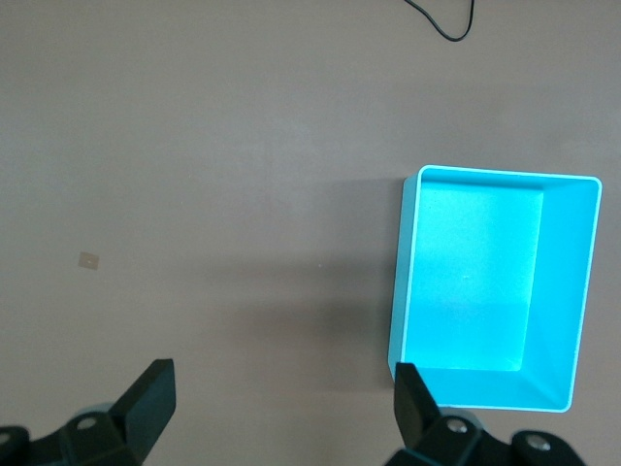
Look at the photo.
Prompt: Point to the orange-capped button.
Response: I don't see an orange-capped button.

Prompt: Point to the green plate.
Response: I can't tell, because I don't see any green plate.

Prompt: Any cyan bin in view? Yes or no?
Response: Yes

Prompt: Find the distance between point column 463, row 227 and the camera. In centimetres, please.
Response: 58.0 cm

